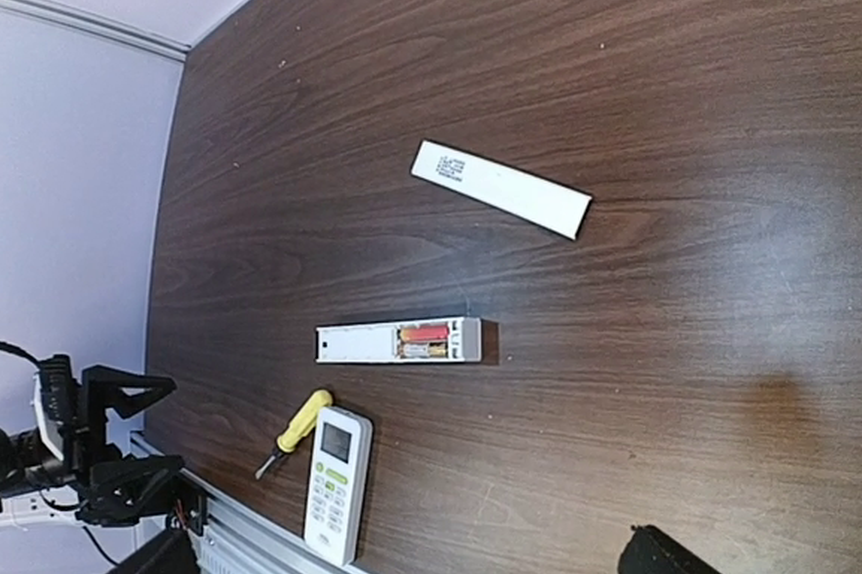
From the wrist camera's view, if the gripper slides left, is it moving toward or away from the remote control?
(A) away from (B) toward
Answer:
B
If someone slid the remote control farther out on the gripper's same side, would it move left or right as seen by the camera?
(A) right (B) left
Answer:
B
